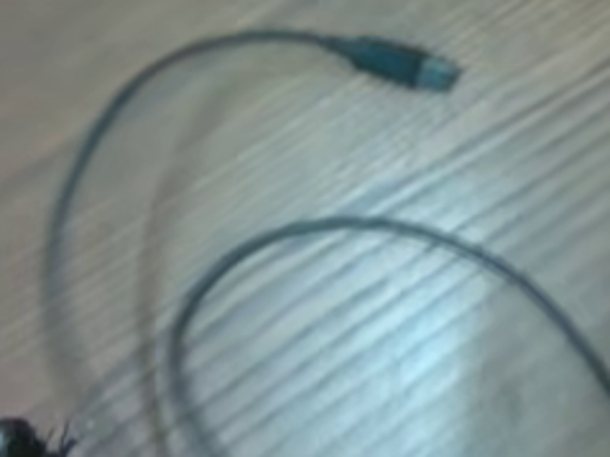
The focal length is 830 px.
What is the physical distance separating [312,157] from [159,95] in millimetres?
69

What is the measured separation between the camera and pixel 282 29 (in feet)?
1.101

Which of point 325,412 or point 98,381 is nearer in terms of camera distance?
point 325,412

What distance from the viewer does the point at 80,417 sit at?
1.136 feet

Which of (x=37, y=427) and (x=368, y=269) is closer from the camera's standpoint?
(x=368, y=269)

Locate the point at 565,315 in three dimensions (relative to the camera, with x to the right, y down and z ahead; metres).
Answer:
(0.096, 0.033, 0.297)

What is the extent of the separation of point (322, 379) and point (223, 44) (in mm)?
138

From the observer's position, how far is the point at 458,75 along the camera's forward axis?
1.031 feet

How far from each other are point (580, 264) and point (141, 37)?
19.8 cm

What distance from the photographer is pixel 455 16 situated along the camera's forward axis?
0.316 m

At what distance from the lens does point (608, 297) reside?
0.293 meters

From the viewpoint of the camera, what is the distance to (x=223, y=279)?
0.335 metres

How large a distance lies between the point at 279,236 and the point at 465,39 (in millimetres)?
105

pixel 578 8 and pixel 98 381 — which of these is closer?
pixel 578 8

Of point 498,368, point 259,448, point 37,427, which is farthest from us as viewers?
point 37,427

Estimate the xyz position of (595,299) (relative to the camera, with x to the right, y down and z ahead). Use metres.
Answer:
(0.107, 0.027, 0.294)

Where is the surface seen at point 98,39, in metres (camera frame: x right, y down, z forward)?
(-0.082, -0.078, 0.357)

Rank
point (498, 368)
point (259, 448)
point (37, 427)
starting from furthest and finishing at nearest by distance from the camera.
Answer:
point (37, 427) → point (259, 448) → point (498, 368)

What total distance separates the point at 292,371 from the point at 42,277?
0.354ft

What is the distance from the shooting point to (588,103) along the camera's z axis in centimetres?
29.9

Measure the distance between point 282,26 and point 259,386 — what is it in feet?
0.461

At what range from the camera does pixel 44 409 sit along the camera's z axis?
0.351 meters

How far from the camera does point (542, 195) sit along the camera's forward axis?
0.991ft
